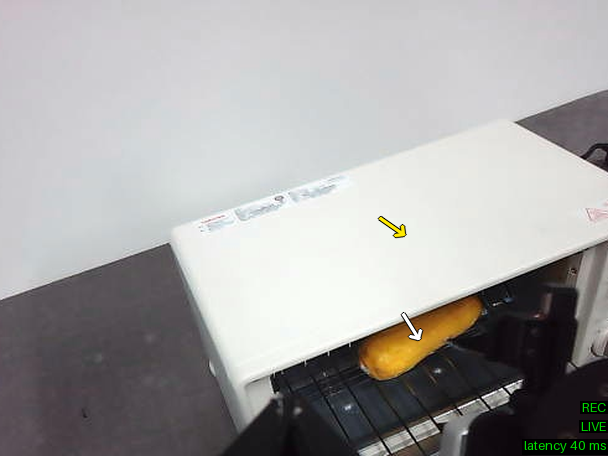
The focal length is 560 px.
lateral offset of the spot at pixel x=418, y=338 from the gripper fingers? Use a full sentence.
Centering the tool tip on the spot at pixel x=418, y=338 calls for a sideways translation of 9 centimetres to the right.
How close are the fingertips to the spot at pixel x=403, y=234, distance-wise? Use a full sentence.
The gap between the jaw tips and the spot at pixel x=403, y=234 is about 34 centimetres.
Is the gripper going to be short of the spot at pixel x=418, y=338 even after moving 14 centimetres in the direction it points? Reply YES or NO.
YES
